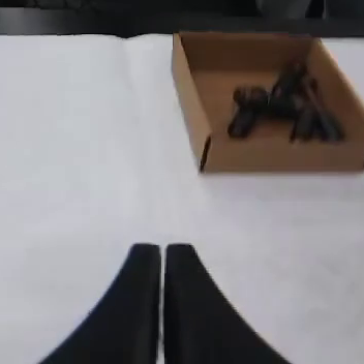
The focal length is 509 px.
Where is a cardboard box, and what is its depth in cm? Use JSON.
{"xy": [291, 155], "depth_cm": 40.7}
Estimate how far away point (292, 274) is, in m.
0.357
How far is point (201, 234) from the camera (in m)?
0.372
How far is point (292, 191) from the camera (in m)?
0.418
